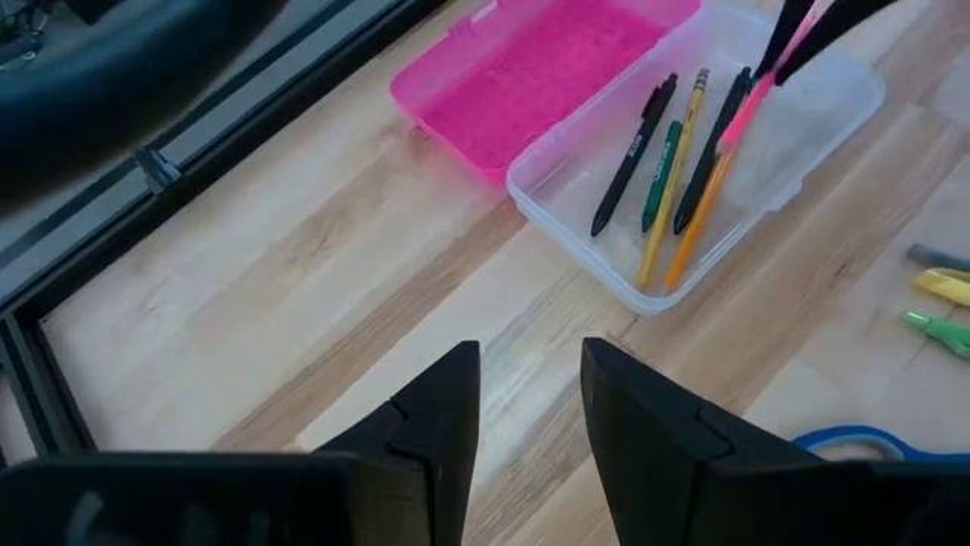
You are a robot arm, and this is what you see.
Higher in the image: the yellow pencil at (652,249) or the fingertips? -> the yellow pencil at (652,249)
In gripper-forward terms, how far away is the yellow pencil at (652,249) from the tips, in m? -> 0.196 meters
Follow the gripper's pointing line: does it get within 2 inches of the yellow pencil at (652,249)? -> no
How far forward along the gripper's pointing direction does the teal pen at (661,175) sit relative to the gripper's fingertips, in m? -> 0.234 meters
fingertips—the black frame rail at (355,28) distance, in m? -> 0.419 meters
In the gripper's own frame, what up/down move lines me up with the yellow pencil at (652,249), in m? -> down 0.032 meters
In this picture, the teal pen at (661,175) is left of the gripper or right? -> right
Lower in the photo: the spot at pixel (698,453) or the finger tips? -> the spot at pixel (698,453)
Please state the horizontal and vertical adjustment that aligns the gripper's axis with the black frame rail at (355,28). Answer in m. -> left 0.129 meters and up 0.115 meters
